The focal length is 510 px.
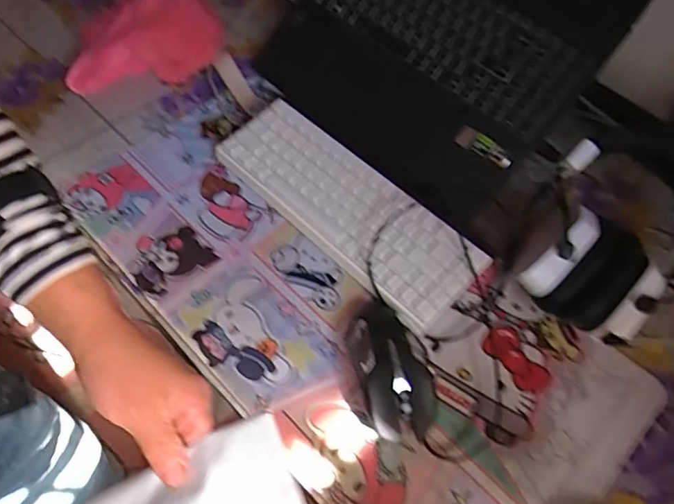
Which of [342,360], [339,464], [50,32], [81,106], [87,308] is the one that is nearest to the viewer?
[87,308]

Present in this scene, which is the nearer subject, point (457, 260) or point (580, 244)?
point (580, 244)

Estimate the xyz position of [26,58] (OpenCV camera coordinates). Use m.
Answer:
(-0.402, -0.251, 0.647)

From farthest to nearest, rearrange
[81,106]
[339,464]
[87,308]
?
[81,106], [339,464], [87,308]

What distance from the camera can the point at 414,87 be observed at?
557mm

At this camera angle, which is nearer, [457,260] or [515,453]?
[515,453]

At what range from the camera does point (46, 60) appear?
0.643m

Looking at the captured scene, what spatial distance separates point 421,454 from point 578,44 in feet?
1.358

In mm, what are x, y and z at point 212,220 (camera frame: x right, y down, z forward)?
(-134, -33, 537)

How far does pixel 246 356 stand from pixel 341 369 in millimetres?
89

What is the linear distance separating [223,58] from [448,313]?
0.417 meters

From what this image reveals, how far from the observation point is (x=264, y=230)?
0.538 meters

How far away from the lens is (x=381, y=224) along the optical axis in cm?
50.9

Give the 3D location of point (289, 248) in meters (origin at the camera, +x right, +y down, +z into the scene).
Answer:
(-0.050, -0.004, 0.523)

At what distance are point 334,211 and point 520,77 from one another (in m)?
0.229

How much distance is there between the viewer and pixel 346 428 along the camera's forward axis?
0.436 m

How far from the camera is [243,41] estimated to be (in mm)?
670

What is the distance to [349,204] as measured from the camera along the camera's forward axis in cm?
52.1

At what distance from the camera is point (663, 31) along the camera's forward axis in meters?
0.530

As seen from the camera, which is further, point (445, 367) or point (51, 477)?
point (51, 477)

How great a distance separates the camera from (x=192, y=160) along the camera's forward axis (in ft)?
1.890

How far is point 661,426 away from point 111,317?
462 mm

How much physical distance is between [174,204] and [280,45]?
0.841 ft
